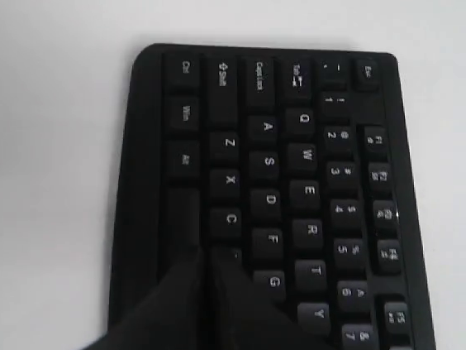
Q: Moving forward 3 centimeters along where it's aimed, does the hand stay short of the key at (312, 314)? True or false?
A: True
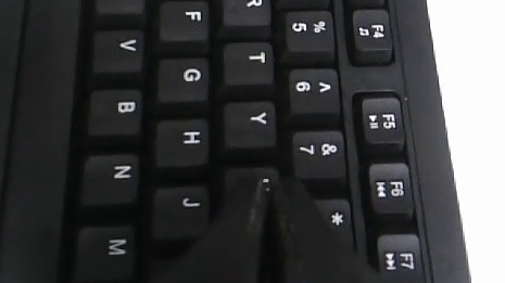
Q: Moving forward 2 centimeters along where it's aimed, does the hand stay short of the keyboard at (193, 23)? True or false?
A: True
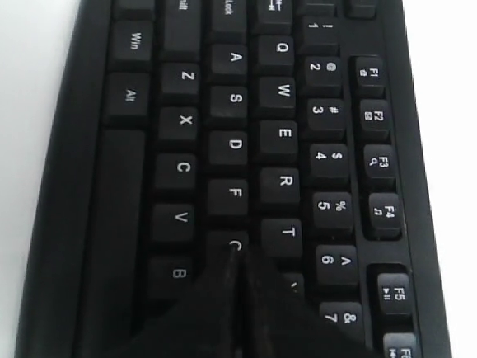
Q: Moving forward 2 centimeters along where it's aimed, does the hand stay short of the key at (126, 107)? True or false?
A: True
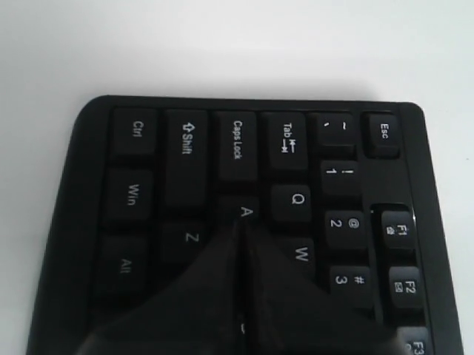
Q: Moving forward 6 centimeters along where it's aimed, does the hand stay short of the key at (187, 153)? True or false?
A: False
